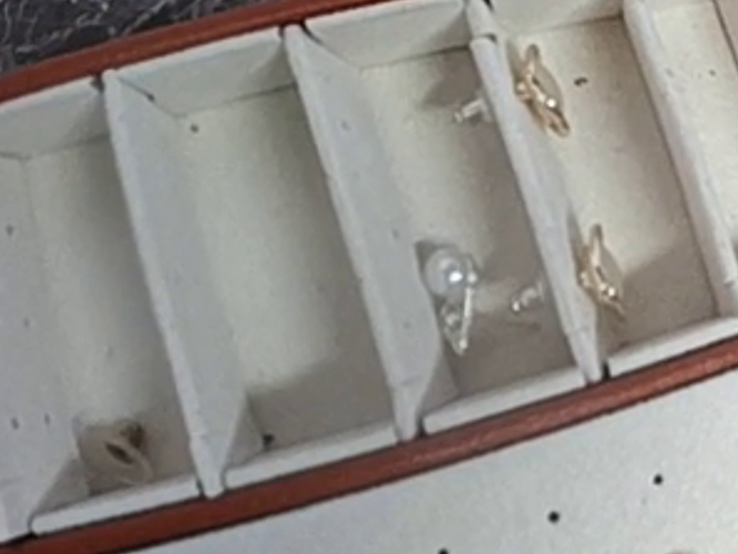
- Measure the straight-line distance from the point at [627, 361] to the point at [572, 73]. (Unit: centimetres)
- Roughly 4.8 cm.
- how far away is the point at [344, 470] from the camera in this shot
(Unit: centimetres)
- About 9.9 cm from the camera.
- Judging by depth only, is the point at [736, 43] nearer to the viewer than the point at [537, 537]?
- No
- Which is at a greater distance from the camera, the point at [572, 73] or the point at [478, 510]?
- Probably the point at [572, 73].
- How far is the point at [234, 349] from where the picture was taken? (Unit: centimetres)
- 11.8 cm from the camera.
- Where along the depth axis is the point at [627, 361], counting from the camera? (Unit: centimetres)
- It's 10.5 cm away.
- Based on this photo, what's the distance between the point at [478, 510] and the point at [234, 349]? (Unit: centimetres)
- That's roughly 4.1 cm.
